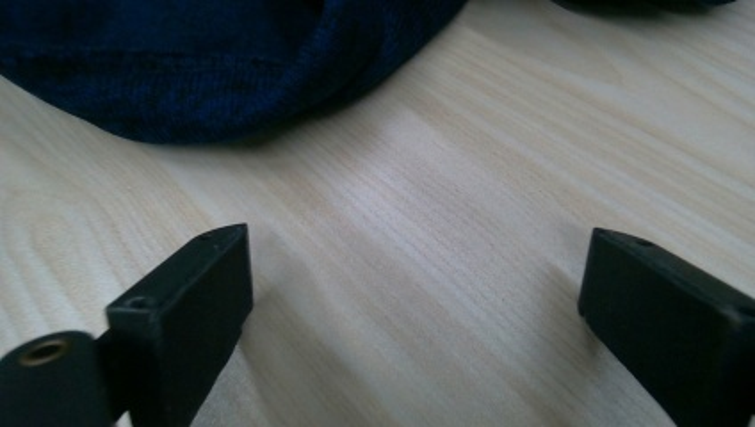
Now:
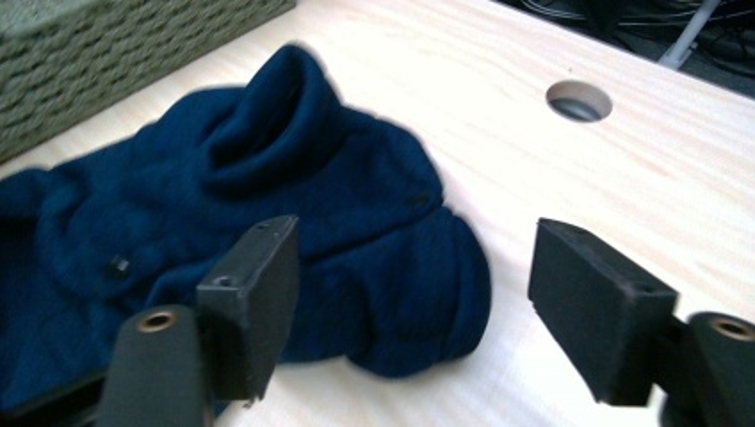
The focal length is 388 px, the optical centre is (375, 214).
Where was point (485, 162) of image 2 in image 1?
out of view
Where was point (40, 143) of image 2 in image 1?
out of view
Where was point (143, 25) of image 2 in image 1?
out of view
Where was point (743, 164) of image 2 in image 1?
out of view
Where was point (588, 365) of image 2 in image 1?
on the gripper
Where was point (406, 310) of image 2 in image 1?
out of view
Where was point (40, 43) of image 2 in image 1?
out of view
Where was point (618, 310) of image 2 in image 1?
on the gripper
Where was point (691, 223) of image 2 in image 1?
out of view
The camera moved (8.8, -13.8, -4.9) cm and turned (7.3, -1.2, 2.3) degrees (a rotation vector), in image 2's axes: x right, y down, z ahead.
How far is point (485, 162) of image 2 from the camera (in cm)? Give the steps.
Match in image 1: out of view, so can't triangulate
Estimated depth ≈ 27.3 cm
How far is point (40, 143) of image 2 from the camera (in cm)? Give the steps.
Match in image 1: out of view, so can't triangulate
Estimated depth ≈ 30.2 cm
